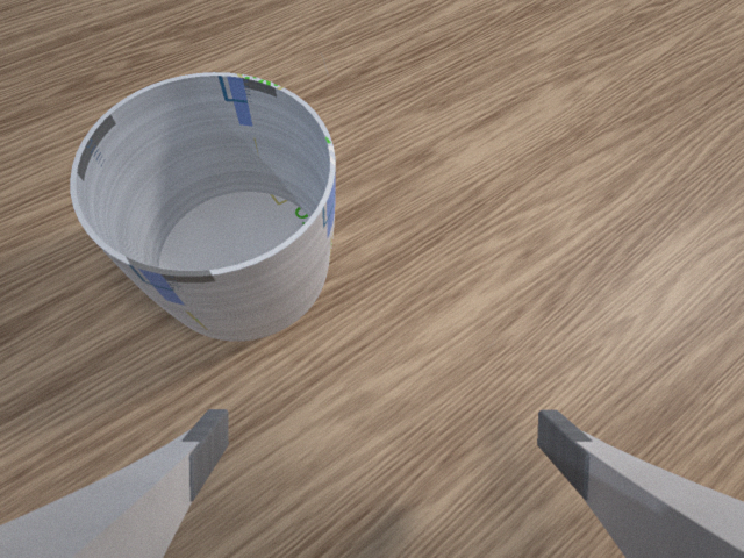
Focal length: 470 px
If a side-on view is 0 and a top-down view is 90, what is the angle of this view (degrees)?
64 deg
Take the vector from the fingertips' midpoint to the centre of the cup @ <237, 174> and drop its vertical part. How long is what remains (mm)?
112 mm
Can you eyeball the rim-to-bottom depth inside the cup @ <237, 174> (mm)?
74 mm
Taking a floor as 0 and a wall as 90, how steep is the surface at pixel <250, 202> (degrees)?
0 deg
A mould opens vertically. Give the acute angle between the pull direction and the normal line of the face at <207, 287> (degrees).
90 deg
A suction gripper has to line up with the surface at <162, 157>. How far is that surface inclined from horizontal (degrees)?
87 deg
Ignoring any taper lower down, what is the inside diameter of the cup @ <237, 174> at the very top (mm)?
91 mm
